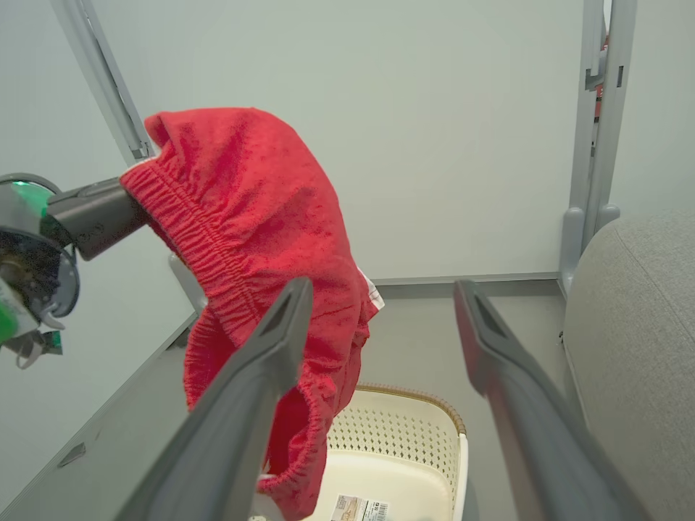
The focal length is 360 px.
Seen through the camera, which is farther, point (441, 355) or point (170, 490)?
point (441, 355)

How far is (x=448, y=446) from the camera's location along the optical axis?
481 mm

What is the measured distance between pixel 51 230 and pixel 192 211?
0.07m

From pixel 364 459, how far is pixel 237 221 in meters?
0.54

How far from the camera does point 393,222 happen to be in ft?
2.72

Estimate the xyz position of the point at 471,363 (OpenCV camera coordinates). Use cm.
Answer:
(3.2, 2.7, 8.9)

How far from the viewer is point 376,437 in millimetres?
558

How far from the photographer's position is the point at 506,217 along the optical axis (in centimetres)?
75.2

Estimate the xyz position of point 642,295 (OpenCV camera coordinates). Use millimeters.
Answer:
(300, 36, 339)

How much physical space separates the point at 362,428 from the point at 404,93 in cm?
61.4

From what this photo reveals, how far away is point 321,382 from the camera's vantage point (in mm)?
172

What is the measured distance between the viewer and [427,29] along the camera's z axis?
2.052 ft

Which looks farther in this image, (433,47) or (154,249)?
(154,249)

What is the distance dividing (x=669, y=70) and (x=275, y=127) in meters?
0.73

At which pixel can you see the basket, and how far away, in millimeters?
[407, 435], 532 millimeters

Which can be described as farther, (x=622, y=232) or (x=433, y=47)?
(x=433, y=47)

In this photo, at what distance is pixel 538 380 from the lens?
0.07 metres

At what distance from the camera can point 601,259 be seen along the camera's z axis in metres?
0.43
